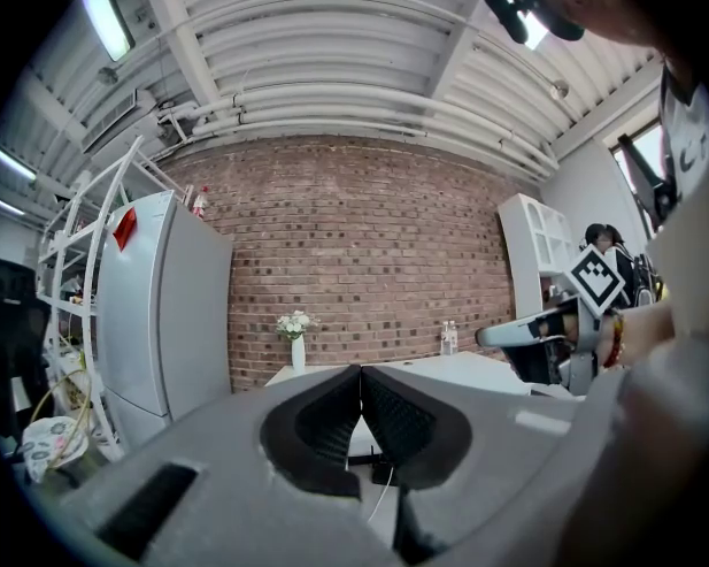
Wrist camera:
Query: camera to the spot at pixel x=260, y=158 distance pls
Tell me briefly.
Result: About 114.4 cm from the camera.
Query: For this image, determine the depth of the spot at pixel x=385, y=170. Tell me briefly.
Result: Estimated at 122.9 cm.
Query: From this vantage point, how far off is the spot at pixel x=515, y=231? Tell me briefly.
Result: Roughly 108.8 cm from the viewpoint.
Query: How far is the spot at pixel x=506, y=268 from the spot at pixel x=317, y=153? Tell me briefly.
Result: Just about 188.9 cm.
